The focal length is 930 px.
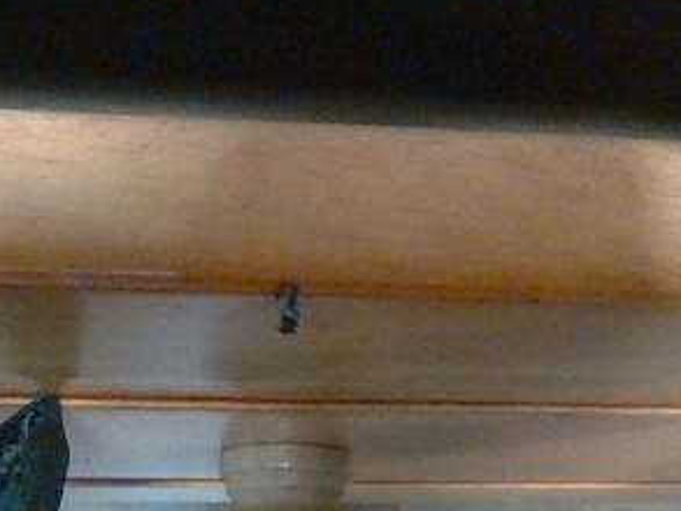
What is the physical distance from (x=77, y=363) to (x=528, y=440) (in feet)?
0.18

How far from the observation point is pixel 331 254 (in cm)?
7.1

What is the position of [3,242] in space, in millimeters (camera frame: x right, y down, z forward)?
(-26, -1, 72)

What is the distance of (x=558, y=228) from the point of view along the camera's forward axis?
2.85 inches

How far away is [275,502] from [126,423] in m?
0.02

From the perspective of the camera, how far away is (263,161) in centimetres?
7.2

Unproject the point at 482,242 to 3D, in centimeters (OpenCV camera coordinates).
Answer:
(1.1, -0.1, 7.2)

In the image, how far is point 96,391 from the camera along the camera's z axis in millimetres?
97

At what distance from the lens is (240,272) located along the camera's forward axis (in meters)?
0.07

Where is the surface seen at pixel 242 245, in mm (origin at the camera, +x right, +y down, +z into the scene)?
(-7, -1, 71)

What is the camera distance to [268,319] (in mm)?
76

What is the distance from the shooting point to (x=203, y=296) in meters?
0.07

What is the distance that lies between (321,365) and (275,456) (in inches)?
1.26

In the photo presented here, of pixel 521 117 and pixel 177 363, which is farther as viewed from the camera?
pixel 521 117

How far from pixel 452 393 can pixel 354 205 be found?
33mm

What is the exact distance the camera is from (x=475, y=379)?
0.296 feet

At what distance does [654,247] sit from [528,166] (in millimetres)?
12

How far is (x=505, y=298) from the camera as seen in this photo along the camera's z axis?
7.2cm

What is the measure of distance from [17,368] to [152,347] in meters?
0.02
